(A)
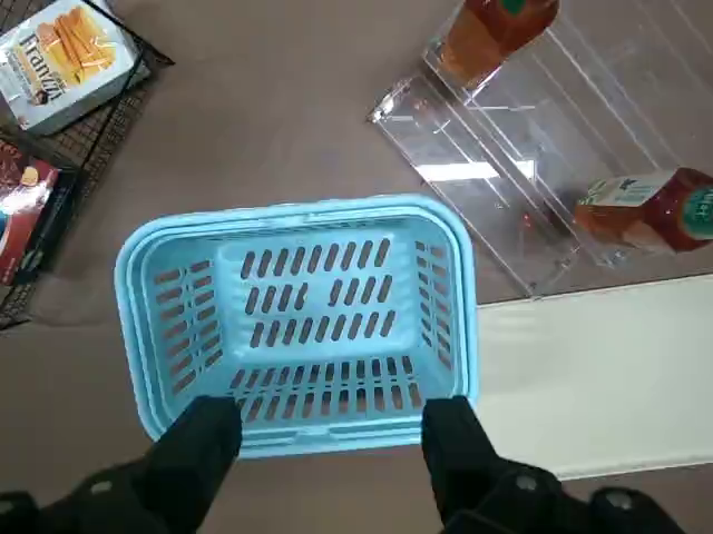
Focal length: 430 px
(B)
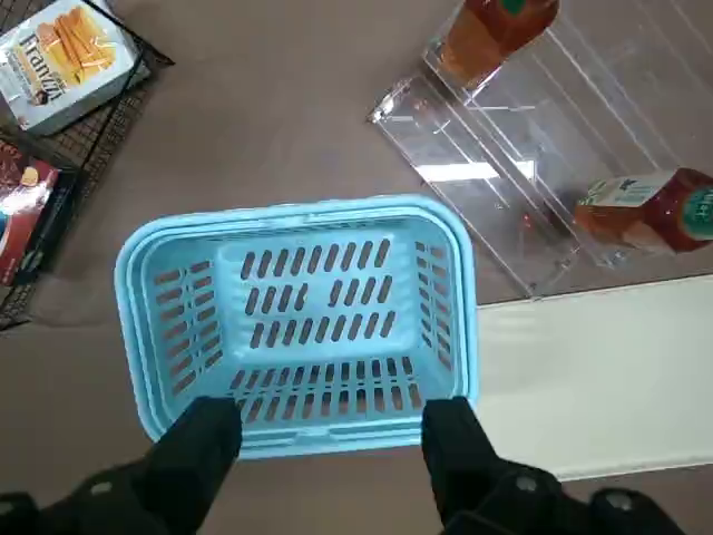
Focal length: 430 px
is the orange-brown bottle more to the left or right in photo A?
right
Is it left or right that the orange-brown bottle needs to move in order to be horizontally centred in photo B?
left
